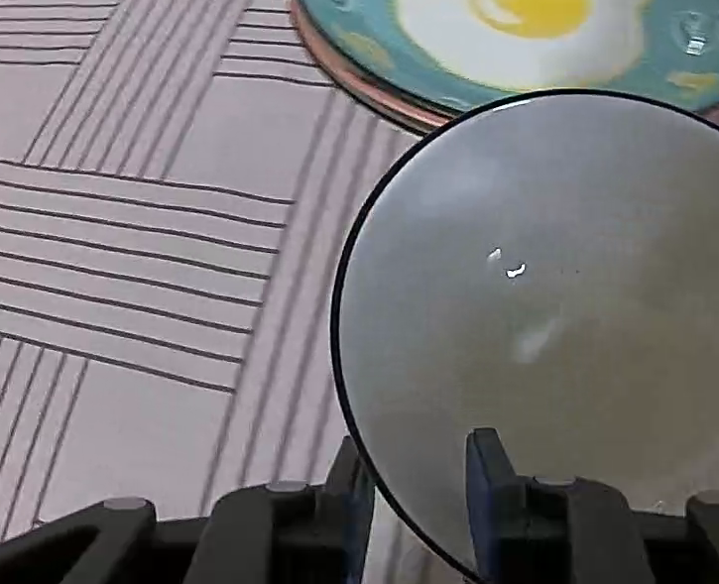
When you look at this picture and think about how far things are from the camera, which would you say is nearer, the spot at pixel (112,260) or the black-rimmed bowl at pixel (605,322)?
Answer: black-rimmed bowl at pixel (605,322)
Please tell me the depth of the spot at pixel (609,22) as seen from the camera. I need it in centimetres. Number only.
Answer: 27.8
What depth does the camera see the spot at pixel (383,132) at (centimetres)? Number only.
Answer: 29.2
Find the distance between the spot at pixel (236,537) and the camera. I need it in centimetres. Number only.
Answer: 8.6
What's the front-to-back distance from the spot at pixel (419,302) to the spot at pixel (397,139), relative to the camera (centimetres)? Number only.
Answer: 13.1
